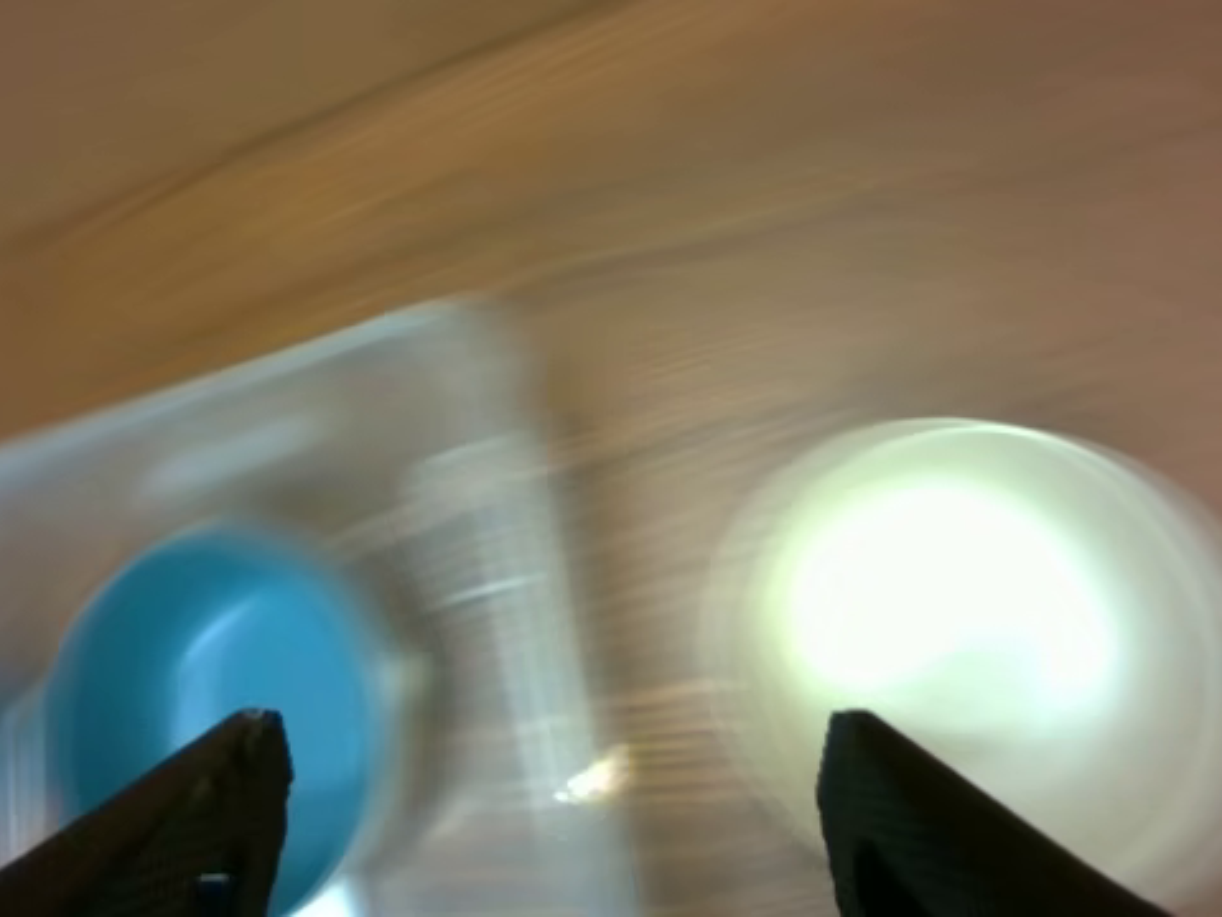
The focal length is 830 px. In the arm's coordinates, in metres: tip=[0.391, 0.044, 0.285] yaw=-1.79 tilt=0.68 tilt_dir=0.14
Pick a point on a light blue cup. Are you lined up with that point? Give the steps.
Light blue cup: at (222, 627)
Going straight down, the gripper lands at: (722, 662)
Gap right in the picture ~ -0.244 m
Gap up in the picture ~ 0.013 m
Picture right, in the arm's axes = (cos(yaw), sin(yaw)) = (cos(-1.79), sin(-1.79)) = (-0.217, -0.976)
Picture up, in the arm's axes = (-sin(yaw), cos(yaw)) = (0.976, -0.217)
Move = gap right * picture right + gap up * picture up = -0.244 * (-0.217, -0.976) + 0.013 * (0.976, -0.217) = (0.066, 0.235) m
Target = tip + move = (0.391, 0.044) + (0.066, 0.235) = (0.457, 0.279) m
Length of the move = sqrt(0.066**2 + 0.235**2) = 0.244 m
Lined up (within 0.02 m)? 0.244 >= 0.02, so no
